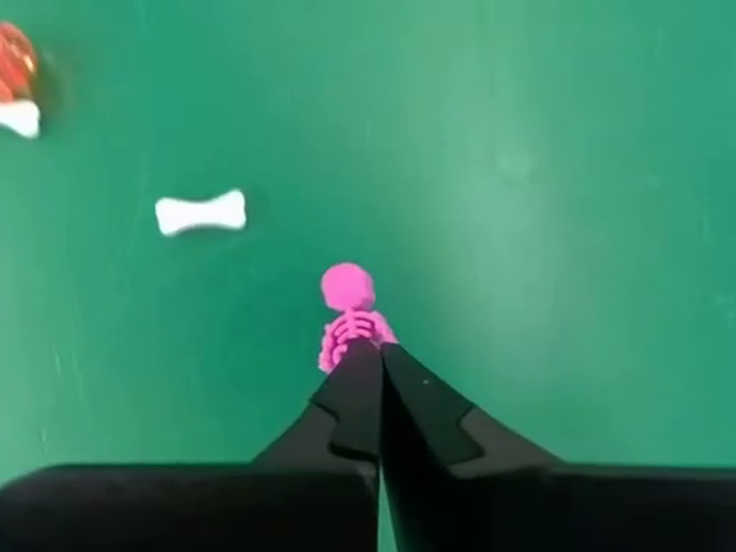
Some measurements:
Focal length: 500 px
> Estimate, in the real 3D scene, the distance from the spot at 591,71 to the spot at 65,301. Give it in cm.
16.2 centimeters
> How far would I have to move to get from the spot at 77,51 to the spot at 82,307 in a straight line (cm)?
7.7 centimeters
> So is the spot at 701,307 further from the camera than 30 centimeters, would you say? Yes or no?
No
> how far is it the spot at 701,307 to the spot at 687,111
Give it in cm.
5.3 centimeters
> depth of the spot at 65,301
Give it in cm.
13.7 centimeters
> What depth would a depth sensor at the camera report for the spot at 77,51 (cm)?
14.3 centimeters
> At what distance from the camera does the spot at 298,364 appear (cm)?
13.5 centimeters
